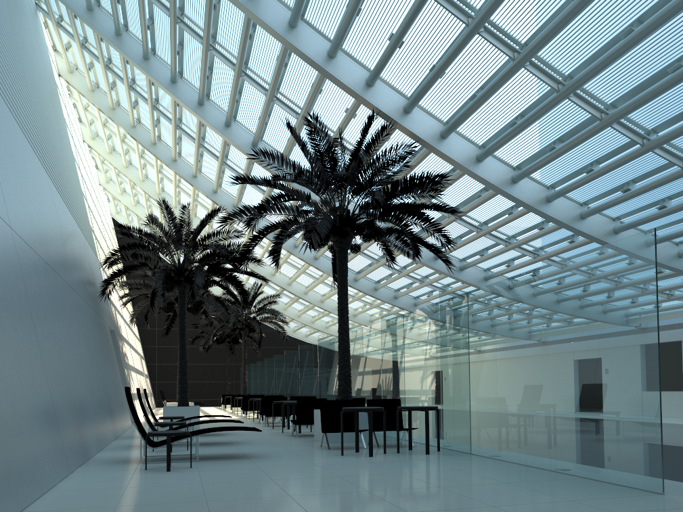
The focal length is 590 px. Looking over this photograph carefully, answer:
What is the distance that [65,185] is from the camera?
52.5 feet

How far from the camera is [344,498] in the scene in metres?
5.43

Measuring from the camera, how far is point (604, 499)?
525 centimetres

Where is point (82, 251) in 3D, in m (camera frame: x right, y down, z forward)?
(-6.98, -0.11, 16.25)

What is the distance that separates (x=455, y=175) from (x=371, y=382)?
5.32 meters

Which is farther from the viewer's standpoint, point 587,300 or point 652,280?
point 587,300

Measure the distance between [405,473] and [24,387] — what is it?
4517 mm

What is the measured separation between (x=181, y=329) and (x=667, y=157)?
41.8 feet

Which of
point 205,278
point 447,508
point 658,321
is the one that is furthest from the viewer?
point 205,278

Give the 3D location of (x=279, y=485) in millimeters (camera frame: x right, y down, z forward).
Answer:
(-694, 2545, 6277)

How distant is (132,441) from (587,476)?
9.38 meters

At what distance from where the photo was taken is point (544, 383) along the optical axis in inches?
294

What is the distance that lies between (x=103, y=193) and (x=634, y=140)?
32539mm

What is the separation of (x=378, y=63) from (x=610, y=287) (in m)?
7.61

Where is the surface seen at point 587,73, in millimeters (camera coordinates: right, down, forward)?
(3970, -2882, 10220)

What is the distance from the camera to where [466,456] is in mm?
8779

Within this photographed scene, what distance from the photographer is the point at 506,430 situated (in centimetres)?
820

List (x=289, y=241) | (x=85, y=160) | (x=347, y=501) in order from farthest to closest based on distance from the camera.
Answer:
(x=85, y=160) → (x=289, y=241) → (x=347, y=501)

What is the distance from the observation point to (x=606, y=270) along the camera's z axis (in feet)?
21.7

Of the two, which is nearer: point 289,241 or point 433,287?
point 433,287

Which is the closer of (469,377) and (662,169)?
(469,377)

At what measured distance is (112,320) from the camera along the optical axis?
20519 millimetres

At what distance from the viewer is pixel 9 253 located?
732 cm
